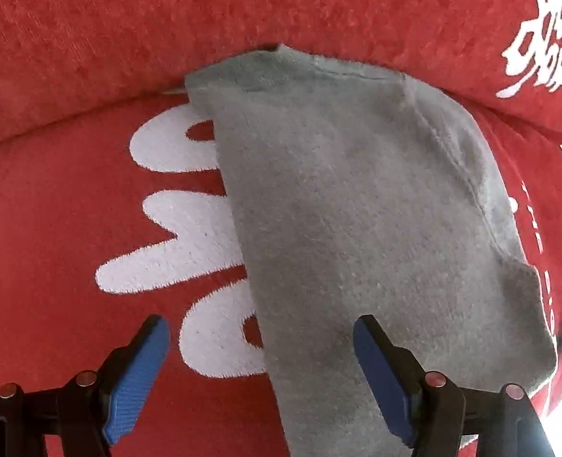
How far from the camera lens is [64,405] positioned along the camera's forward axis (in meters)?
0.06

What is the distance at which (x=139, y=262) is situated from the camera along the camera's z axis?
0.17 m

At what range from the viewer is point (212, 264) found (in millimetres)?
181

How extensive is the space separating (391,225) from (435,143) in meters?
0.09

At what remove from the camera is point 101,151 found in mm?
187

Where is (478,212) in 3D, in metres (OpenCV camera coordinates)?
(0.150, -0.013, 0.191)

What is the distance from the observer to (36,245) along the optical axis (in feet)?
0.52

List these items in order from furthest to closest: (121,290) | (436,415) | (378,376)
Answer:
(121,290)
(378,376)
(436,415)

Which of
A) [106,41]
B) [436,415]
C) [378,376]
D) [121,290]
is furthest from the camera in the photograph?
[121,290]

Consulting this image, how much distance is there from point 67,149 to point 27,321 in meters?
0.13

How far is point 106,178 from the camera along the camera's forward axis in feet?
0.60

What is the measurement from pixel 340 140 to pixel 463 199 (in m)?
0.10

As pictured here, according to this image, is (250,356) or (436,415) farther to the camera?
(250,356)

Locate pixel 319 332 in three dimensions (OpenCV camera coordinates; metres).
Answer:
(0.021, 0.056, 0.154)

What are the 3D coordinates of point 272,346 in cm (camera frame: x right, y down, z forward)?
(-0.4, 6.4, 15.4)

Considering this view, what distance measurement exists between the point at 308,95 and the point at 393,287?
0.475 ft

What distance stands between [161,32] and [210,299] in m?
0.16

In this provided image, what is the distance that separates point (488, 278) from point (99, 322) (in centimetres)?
26.9

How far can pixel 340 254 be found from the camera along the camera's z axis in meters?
0.17

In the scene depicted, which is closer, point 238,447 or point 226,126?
point 238,447

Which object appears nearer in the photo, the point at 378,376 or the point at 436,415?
the point at 436,415

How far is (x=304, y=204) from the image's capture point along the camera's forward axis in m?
0.18

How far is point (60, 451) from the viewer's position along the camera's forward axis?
116 millimetres
